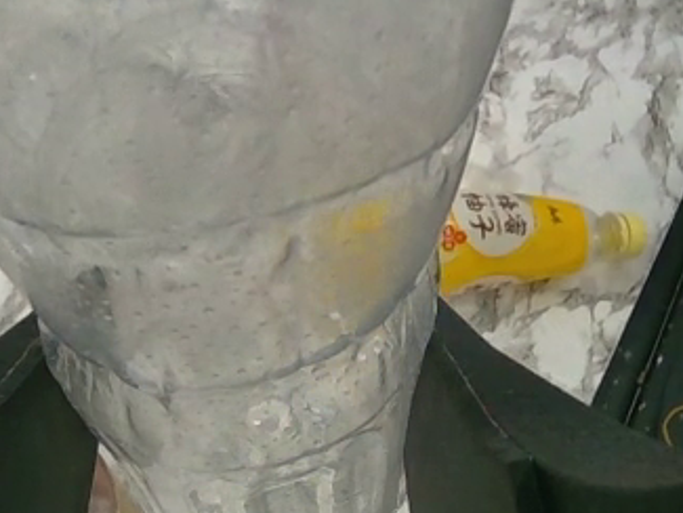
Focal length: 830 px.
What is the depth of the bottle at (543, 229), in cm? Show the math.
True size ≈ 5.0 cm
Opposite edges: (543, 198), (543, 278)
Size in pixels = 278 - 198 = 80 px
Depth = focal length * true size / size in pixels = 830 * 5.0 / 80 = 51.9 cm
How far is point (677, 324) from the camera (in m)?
0.534
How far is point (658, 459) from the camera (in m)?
0.071
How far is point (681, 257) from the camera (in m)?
0.561
